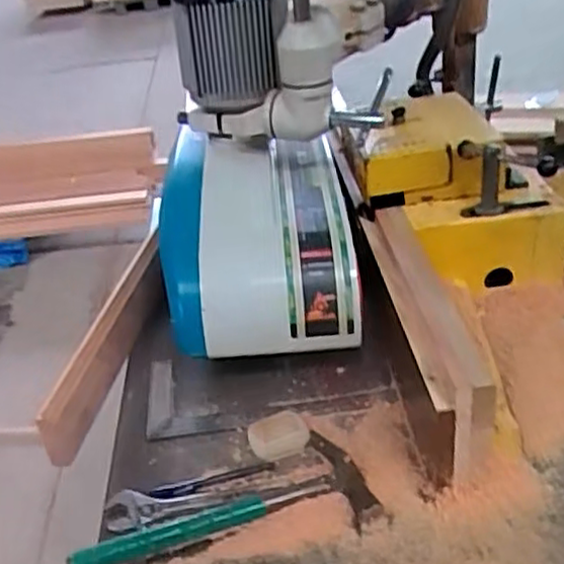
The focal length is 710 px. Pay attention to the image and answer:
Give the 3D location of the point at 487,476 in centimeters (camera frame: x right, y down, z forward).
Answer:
(20.5, 19.3, 72.1)

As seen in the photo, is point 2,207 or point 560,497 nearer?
point 560,497

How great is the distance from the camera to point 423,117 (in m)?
1.058

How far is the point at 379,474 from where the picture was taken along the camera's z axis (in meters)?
0.745

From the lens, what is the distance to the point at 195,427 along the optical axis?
2.775 ft

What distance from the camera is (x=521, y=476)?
0.729 meters

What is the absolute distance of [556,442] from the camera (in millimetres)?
786

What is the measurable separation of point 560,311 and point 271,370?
385mm

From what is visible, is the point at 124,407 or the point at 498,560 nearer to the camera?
the point at 498,560

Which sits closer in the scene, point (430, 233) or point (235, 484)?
point (235, 484)

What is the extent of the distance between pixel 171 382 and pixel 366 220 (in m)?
0.347

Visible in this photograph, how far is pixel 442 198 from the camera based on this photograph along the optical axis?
0.984m

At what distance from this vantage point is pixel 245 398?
35.56 inches

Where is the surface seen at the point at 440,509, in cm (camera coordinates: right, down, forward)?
(15.7, 22.5, 71.4)

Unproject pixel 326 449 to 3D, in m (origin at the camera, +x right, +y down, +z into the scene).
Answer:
(0.049, 0.183, 0.786)

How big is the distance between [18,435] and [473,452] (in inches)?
67.77

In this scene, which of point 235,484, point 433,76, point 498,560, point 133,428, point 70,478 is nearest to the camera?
point 498,560

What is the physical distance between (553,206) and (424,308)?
25.6 cm

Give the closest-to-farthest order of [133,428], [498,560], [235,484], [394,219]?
[498,560], [235,484], [133,428], [394,219]

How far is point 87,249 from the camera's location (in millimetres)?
2782

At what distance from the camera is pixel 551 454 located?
77.6 cm

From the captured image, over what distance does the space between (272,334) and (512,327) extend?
12.42 inches

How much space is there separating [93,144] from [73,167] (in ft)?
0.507
